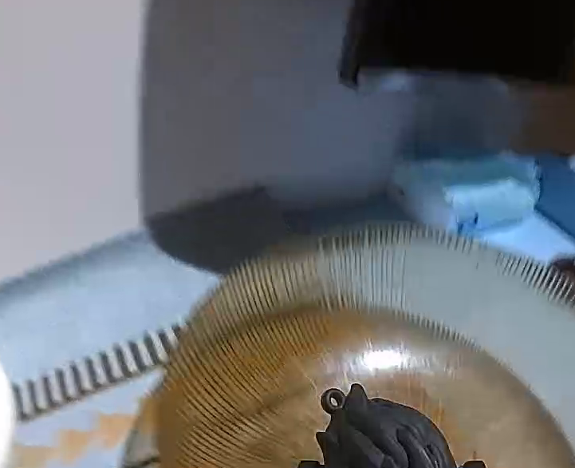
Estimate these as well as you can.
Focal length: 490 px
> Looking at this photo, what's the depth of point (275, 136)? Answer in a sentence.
The depth of point (275, 136) is 38.6 centimeters.
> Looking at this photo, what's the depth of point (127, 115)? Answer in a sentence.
The depth of point (127, 115) is 31.5 centimeters.
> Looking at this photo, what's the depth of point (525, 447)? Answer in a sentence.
The depth of point (525, 447) is 25.0 centimeters.
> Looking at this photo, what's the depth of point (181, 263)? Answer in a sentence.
The depth of point (181, 263) is 36.8 centimeters.
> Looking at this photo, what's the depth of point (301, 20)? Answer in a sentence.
The depth of point (301, 20) is 33.8 centimeters.
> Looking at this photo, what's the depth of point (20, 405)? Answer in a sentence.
The depth of point (20, 405) is 25.7 centimeters.
